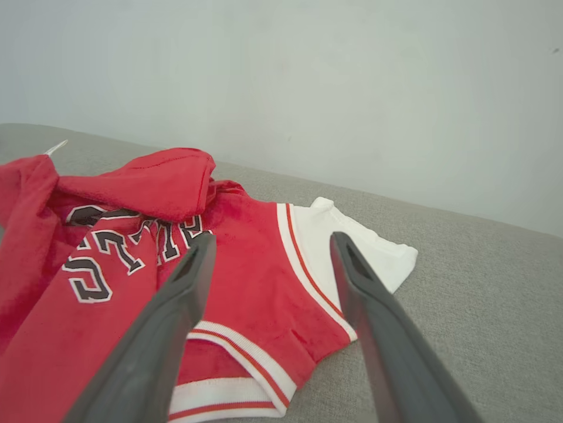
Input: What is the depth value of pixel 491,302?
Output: Roughly 24.0 centimeters from the viewpoint.
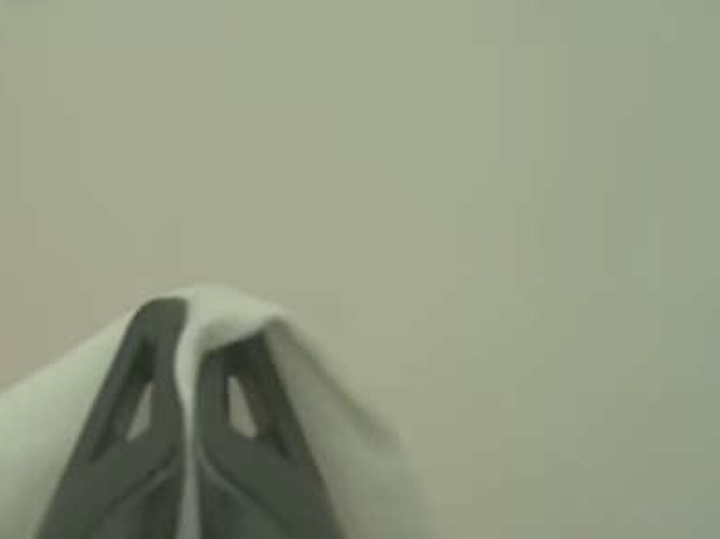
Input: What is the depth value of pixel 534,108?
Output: Roughly 30.2 centimeters from the viewpoint.
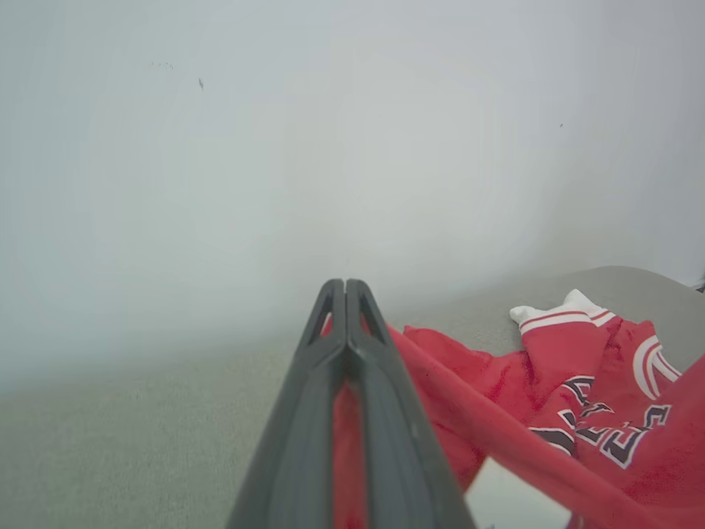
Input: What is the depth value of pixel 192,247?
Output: Roughly 44.2 centimeters from the viewpoint.
